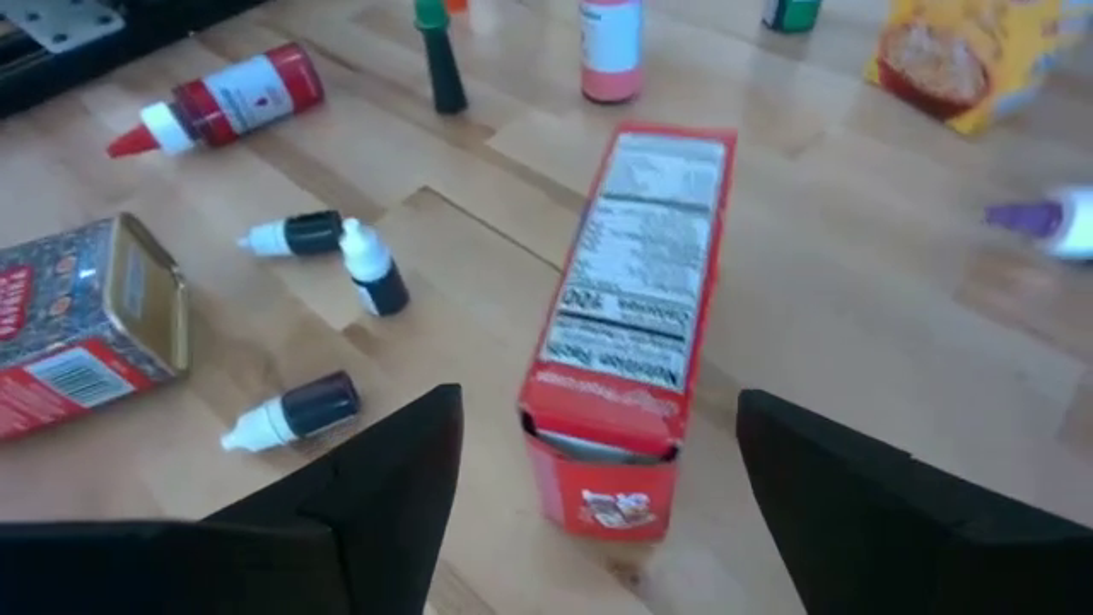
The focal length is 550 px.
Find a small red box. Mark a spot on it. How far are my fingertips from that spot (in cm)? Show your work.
Where the fingertips would meet: at (602, 411), depth ≈ 11.0 cm
Small red box: at (624, 308), depth ≈ 14.7 cm
Forward = object depth − fingertip depth = 14.7 − 11.0 = 3.7 cm
Right of the fingertips ≈ 0.9 cm
Down from the fingertips ≈ -2.1 cm
Straight-line distance = √(forward² + right² + down²) = √(3.7² + 0.9² + (-2.1)²) = 4.3 cm
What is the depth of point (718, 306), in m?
0.24
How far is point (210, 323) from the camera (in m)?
0.25
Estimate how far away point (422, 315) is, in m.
0.24
